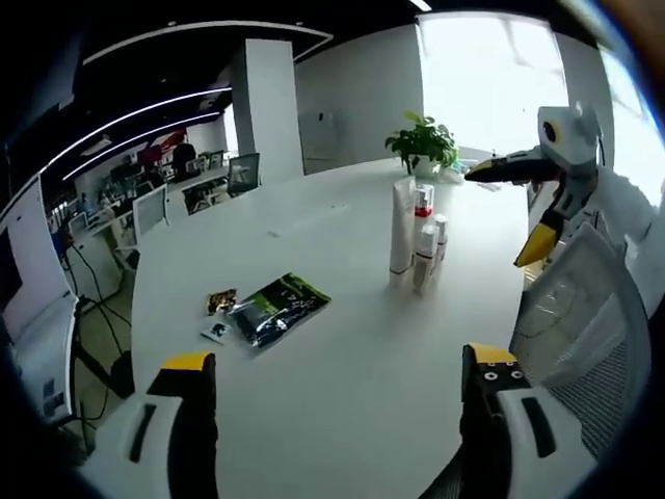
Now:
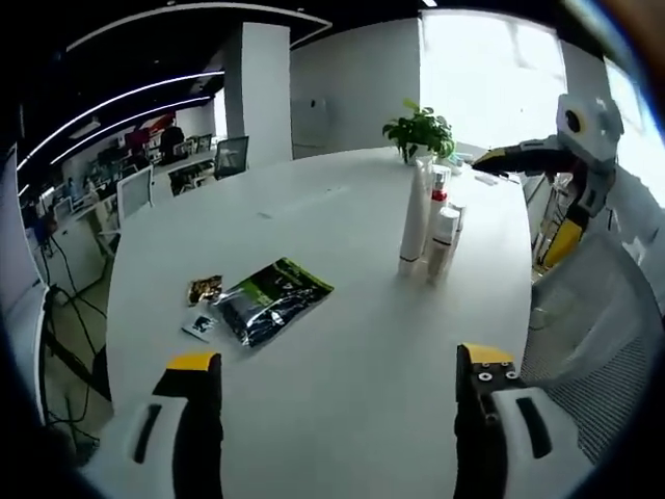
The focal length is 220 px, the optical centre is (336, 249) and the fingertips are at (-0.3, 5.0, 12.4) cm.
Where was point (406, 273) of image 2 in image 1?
[396, 284]
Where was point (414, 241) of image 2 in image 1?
[400, 256]
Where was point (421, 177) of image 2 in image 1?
[401, 198]
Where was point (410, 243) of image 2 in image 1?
[397, 257]
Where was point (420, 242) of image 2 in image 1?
[406, 256]
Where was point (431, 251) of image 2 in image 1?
[416, 264]
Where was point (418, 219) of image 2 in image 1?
[401, 236]
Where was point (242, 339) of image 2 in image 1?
[252, 342]
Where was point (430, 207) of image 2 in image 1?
[414, 224]
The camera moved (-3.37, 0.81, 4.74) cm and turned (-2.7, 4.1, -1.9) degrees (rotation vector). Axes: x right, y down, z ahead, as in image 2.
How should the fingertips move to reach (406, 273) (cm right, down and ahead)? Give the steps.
Match in image 1: (396, 284)
Lens distortion: small
With the camera's turn undone = (396, 284) rotated by (2.7, -4.1, 1.9) degrees = (378, 275)
Parallax in x = 378 - 406 = -28 px
Pixels from centre = 378 - 336 = 42 px
Depth = (focal length × move right - pixels from centre × move ahead) / parallax = (220 × (-3.37) - 42 × 4.74) / (-28) = (-741.4 - 199.08) / (-28) = -940.48 / (-28) = 33.6 cm
Right of the camera ≈ 11.2 cm
Down from the camera ≈ 3.9 cm
From the fingertips = (right, down, depth) - fingertips = (11.2, 3.9, 33.6) - (-0.3, 5.0, 12.4) = (11.5, -1.1, 21.2) cm
Between the fingers? no
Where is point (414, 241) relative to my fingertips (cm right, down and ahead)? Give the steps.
Match in image 1: (400, 256)
Lens distortion: small
With the camera's turn undone = (400, 256) rotated by (2.7, -4.1, 1.9) degrees = (383, 247)
Parallax in x = 383 - 414 = -31 px
Pixels from centre = 383 - 336 = 47 px
Depth = (focal length × move right - pixels from centre × move ahead) / parallax = (220 × (-3.37) - 47 × 4.74) / (-31) = (-741.4 - 222.78) / (-31) = -964.18 / (-31) = 31.1 cm
Right of the camera ≈ 11.5 cm
Down from the camera ≈ -1.1 cm
From the fingertips = (right, down, depth) - fingertips = (11.5, -1.1, 31.1) - (-0.3, 5.0, 12.4) = (11.8, -6.1, 18.7) cm
Between the fingers? no
